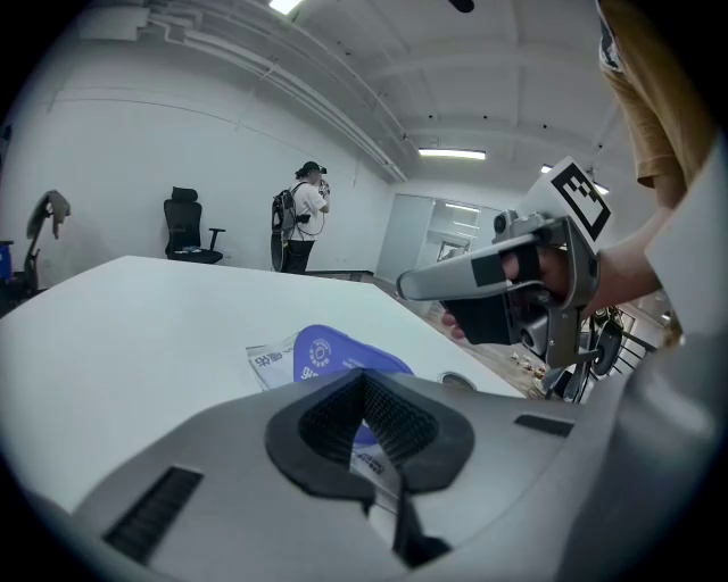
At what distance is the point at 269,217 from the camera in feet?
7.392

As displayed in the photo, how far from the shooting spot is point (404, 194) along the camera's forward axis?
4107 millimetres

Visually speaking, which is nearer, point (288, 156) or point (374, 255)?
point (288, 156)

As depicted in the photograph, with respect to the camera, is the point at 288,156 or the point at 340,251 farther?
the point at 340,251

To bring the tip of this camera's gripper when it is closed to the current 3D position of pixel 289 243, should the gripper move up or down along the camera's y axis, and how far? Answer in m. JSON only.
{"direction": "up", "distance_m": 0.488}

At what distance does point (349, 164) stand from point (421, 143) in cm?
180.7

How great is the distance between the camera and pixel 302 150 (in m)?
2.165

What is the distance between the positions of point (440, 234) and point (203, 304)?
14.052 ft

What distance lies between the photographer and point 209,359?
5.91 inches

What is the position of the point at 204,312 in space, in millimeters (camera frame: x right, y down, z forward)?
(-262, 41, 225)

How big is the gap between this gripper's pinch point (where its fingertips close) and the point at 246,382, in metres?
0.139

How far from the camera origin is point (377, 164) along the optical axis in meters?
3.537

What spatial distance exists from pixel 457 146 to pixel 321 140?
292.1cm

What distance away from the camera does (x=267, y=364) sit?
15.3cm

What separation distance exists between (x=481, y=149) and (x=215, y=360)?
4851 millimetres

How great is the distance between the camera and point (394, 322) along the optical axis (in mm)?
388

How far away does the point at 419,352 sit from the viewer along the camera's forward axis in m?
0.283

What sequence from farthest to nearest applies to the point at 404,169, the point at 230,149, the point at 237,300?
the point at 404,169, the point at 230,149, the point at 237,300

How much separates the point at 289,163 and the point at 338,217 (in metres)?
1.391

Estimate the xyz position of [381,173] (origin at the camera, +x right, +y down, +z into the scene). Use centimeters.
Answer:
(48.6, -282.9, 377.5)

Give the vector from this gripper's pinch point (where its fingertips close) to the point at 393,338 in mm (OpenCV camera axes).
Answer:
(51, 43, 206)

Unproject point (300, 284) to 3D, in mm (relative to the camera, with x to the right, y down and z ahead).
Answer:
(-176, -8, 478)

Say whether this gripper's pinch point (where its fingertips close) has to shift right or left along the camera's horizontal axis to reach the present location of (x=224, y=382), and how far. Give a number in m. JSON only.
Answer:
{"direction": "left", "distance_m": 0.147}

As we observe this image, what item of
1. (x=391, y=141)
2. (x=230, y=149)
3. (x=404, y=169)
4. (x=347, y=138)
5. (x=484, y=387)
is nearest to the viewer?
(x=484, y=387)

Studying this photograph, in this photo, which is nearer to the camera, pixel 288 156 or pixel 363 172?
pixel 288 156

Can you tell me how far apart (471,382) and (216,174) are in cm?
272.3

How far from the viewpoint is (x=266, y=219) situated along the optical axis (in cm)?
223.7
